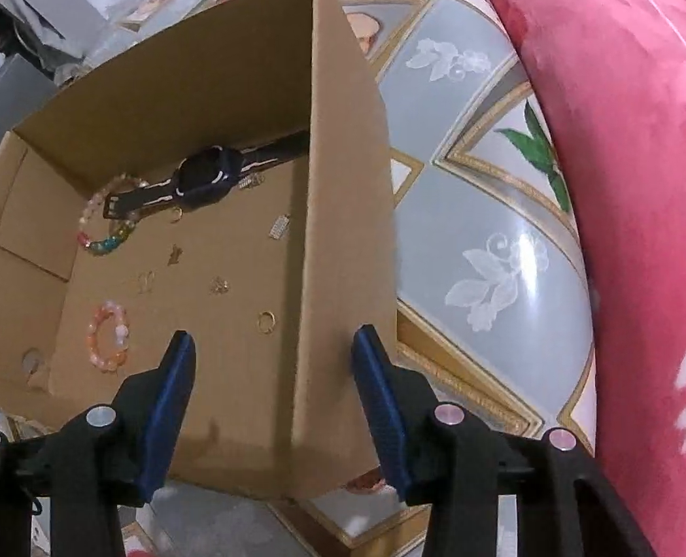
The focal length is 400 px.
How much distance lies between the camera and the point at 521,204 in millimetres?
200

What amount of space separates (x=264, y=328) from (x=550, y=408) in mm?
165

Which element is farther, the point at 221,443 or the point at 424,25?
the point at 424,25

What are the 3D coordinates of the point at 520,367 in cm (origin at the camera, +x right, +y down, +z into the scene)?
(8.8, 4.4, 18.1)

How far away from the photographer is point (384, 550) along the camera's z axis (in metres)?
0.18

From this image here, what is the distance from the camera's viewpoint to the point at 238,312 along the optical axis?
9.52 inches

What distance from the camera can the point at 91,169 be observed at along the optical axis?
0.30 meters

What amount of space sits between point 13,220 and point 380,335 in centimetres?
30.5

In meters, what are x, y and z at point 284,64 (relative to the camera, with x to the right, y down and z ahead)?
(-0.033, -0.135, 0.226)

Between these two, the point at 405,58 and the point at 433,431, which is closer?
the point at 433,431

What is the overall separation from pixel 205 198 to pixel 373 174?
141 mm

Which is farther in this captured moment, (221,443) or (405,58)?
(405,58)

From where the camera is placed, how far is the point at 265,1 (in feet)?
0.61

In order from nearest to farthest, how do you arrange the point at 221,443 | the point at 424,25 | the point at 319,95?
the point at 319,95
the point at 221,443
the point at 424,25

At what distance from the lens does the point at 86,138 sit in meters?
0.27

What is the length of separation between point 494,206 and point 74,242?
348 millimetres

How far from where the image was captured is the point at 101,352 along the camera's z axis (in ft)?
0.87

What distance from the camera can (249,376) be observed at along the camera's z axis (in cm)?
22.6

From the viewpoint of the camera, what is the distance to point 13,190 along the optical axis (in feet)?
0.81

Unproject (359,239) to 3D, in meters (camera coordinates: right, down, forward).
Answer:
(0.006, -0.015, 0.157)

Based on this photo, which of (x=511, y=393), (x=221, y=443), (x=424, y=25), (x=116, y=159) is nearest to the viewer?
(x=511, y=393)

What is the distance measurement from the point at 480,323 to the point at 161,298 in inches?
8.25

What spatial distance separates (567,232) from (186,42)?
0.25 meters
